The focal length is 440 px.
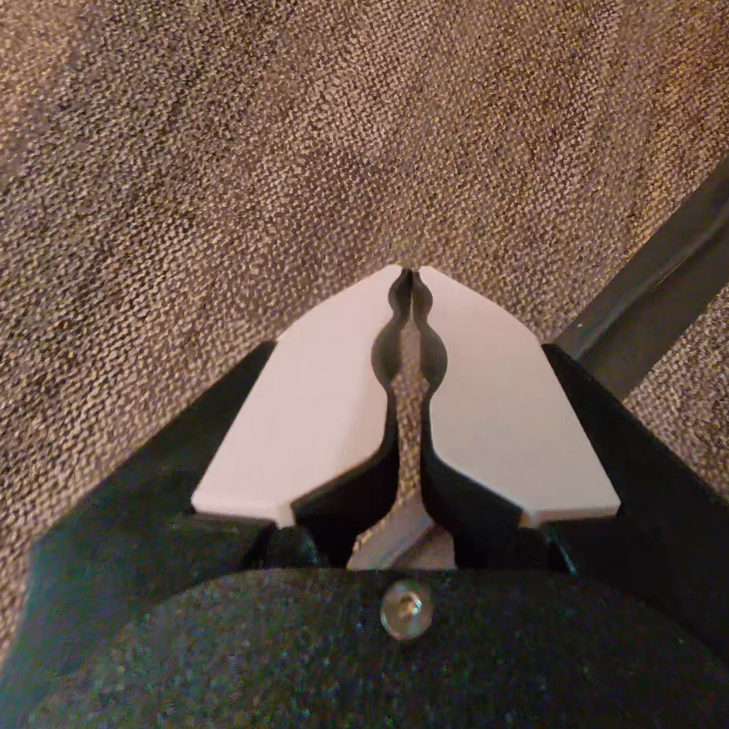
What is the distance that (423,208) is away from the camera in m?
0.394

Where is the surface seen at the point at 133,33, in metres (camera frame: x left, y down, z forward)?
(0.222, -0.323, 0.420)

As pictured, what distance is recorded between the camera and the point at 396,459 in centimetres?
8.2

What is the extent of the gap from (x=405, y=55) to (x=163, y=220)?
282 millimetres

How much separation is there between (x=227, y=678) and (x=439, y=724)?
2.1 centimetres

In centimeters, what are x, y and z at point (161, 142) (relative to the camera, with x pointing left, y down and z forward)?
(18.4, -20.7, 41.0)

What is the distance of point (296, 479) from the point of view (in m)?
0.071

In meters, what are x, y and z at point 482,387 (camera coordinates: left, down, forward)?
(-0.023, 0.004, 0.083)

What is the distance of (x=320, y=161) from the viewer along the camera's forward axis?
402 mm

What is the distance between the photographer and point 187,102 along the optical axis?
413 millimetres

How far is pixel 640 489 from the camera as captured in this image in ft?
0.214

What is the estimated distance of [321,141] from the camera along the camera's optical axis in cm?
40.4

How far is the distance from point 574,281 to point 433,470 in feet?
1.217

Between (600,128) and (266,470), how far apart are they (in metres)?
0.477

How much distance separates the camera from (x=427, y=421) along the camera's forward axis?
3.09 inches

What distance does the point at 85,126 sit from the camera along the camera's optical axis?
16.29 inches
